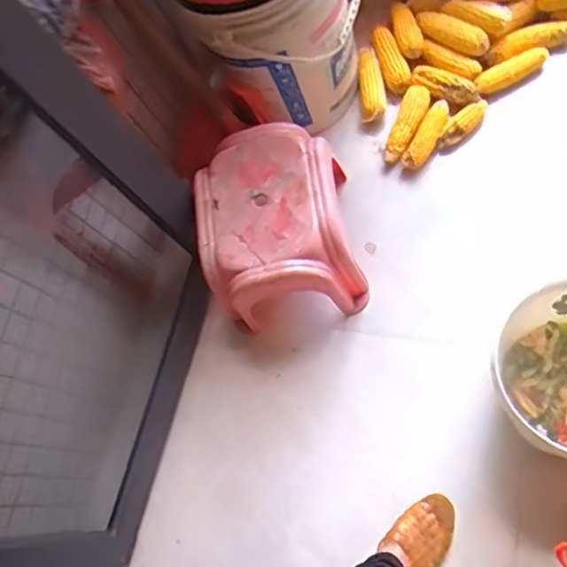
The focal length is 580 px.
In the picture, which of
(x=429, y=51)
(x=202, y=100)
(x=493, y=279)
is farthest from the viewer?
(x=202, y=100)

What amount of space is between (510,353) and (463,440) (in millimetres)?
173

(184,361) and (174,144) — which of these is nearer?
(184,361)

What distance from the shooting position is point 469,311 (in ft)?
3.639

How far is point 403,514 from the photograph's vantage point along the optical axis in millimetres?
996

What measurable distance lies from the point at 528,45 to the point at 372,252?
559 millimetres

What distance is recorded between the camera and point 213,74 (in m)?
1.382

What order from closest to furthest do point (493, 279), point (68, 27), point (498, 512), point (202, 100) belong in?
point (68, 27), point (498, 512), point (493, 279), point (202, 100)

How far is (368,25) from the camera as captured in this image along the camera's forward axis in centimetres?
141.4

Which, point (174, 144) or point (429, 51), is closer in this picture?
point (429, 51)

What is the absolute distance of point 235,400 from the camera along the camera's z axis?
1186mm

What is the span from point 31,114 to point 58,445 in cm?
91.1

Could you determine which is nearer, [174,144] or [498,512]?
[498,512]

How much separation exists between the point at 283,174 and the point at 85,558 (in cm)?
73.9

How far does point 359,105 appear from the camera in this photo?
1.331 meters

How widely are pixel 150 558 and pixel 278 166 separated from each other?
30.51 inches

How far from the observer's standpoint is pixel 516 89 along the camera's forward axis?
1247 millimetres

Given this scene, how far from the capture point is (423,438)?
1.058m

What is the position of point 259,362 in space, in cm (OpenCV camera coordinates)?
(-5.0, 16.4, 121.0)

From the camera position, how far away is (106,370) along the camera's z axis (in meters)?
1.173

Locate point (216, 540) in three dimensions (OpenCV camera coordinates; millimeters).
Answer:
(-126, 484, 1099)

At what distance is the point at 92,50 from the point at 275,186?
1.236 ft

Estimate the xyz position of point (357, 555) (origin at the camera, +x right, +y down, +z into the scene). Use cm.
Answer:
(12.8, 47.0, 101.1)
